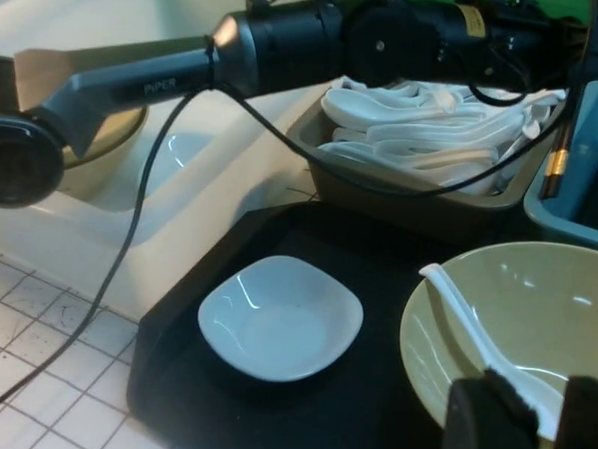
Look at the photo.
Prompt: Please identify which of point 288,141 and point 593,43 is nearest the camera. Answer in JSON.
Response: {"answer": "point 593,43"}

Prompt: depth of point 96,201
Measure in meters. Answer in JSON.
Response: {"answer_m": 0.679}

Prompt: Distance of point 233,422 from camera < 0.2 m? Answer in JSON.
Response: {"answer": false}

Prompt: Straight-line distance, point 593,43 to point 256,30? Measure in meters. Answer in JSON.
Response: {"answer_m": 0.220}

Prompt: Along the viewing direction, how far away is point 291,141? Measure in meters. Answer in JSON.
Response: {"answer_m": 0.578}

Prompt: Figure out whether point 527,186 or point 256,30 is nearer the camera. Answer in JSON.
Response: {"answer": "point 256,30"}

